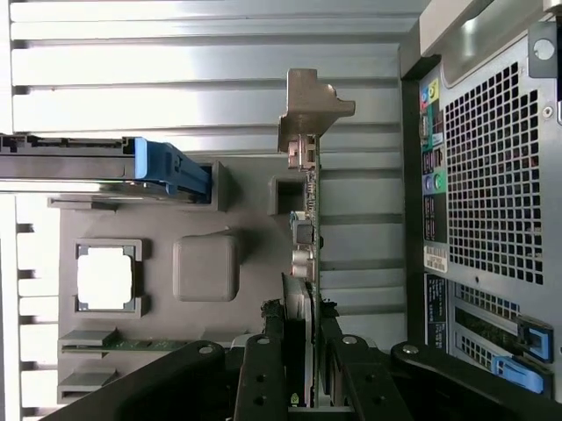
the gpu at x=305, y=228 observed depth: 154 mm.
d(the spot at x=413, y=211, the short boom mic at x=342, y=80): No short boom mic in view.
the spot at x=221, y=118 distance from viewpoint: 300 mm.
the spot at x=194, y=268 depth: 154 mm.
